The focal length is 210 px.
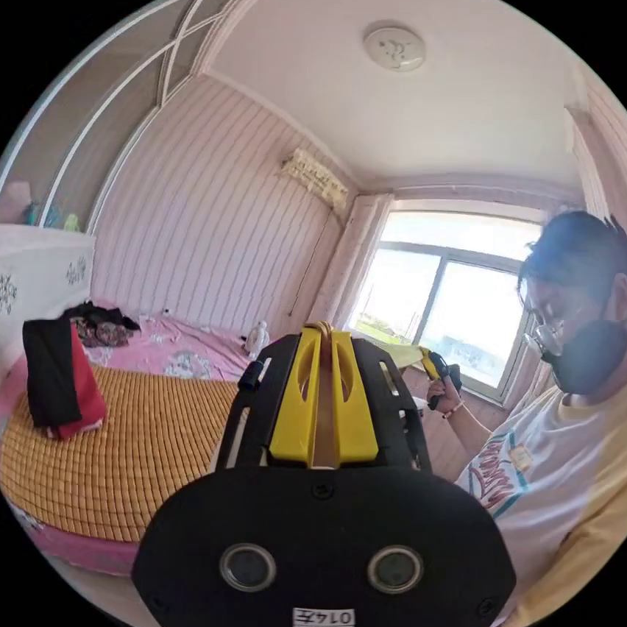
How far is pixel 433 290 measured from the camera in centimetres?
235.0

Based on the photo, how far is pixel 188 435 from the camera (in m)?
0.70

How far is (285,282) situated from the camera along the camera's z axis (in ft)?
9.38

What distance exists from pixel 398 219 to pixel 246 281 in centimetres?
252.1

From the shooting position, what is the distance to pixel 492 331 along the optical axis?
175.3 centimetres

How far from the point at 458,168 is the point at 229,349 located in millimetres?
3462

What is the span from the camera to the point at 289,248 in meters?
2.72

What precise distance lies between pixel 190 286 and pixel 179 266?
0.845ft

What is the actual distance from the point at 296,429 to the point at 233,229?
254.2 cm

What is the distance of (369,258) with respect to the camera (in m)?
2.84

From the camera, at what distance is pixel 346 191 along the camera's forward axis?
284.7 centimetres

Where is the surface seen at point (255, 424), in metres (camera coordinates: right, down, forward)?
(-0.021, 0.039, 0.066)

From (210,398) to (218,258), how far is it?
5.542 feet

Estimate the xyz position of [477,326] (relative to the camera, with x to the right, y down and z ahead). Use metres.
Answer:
(1.862, 0.118, 1.888)

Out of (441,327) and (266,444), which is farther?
(441,327)

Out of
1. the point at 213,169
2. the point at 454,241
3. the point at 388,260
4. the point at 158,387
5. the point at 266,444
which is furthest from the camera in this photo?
the point at 388,260

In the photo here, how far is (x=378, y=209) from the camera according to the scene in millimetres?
2870

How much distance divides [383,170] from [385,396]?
139.95 inches

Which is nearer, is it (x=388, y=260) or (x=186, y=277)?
(x=186, y=277)

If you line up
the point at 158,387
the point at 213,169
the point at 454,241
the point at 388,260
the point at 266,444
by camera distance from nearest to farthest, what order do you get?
the point at 266,444
the point at 158,387
the point at 213,169
the point at 454,241
the point at 388,260

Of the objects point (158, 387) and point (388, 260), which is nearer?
point (158, 387)

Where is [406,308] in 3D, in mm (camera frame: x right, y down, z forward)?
(1216, -75, 2543)

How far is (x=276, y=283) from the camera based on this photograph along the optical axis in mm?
2779
